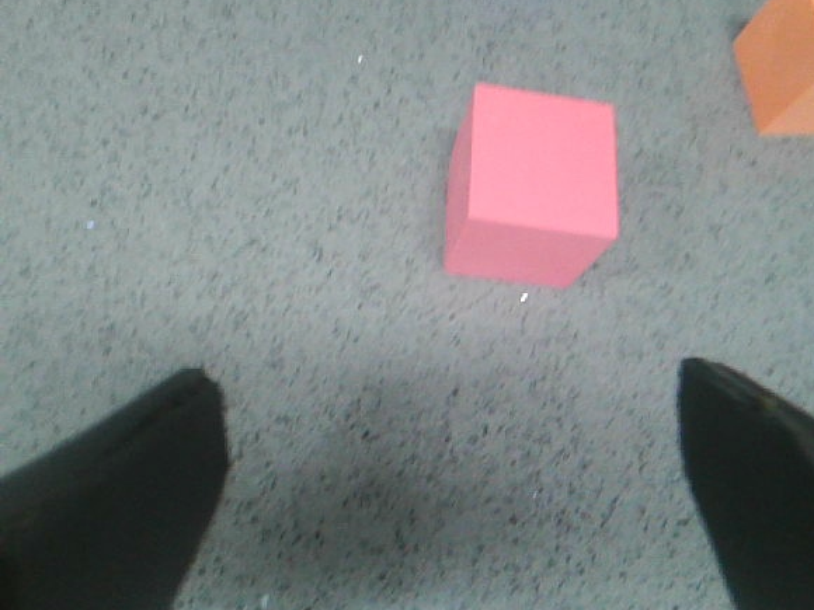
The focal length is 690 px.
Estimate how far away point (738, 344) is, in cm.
32.5
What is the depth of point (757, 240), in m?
0.350
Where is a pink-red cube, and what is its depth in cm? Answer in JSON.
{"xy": [531, 199], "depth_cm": 26.4}
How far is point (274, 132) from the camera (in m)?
0.323
